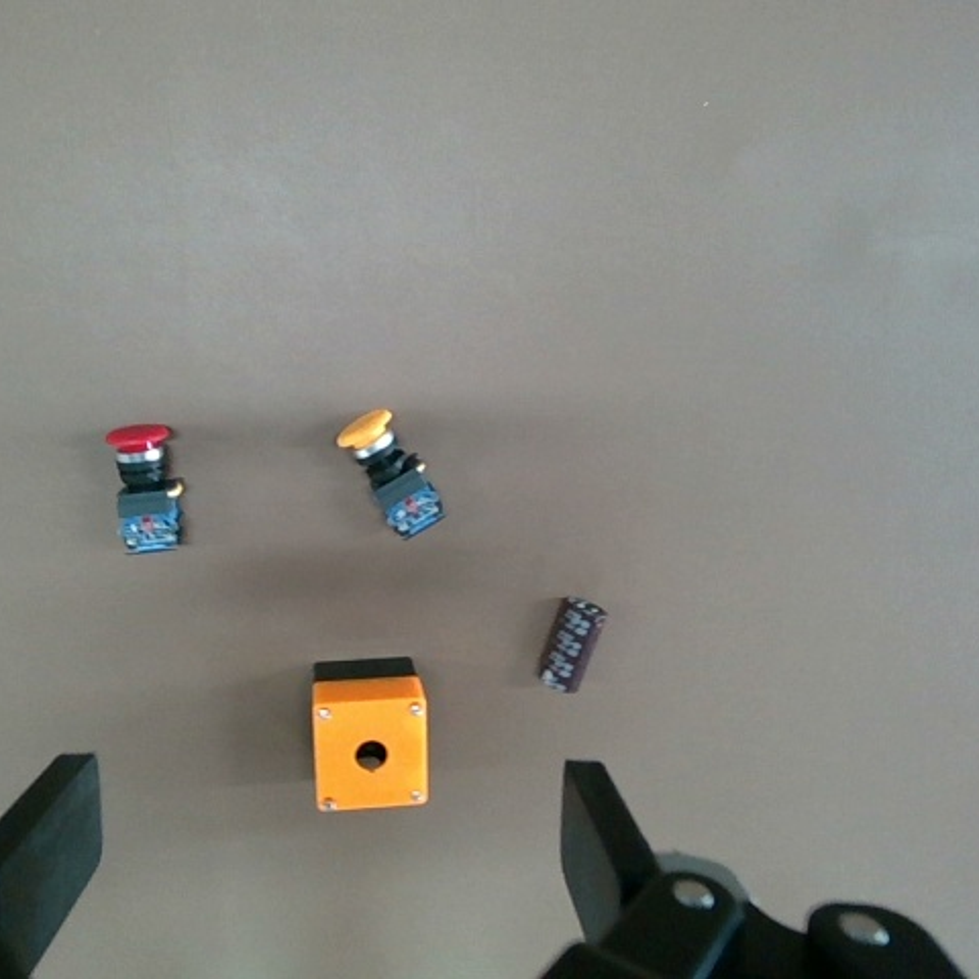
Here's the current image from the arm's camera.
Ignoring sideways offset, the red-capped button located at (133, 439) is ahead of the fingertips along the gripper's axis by 33 centimeters.
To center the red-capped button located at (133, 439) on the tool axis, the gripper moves 14 centimeters left and 5 centimeters up.
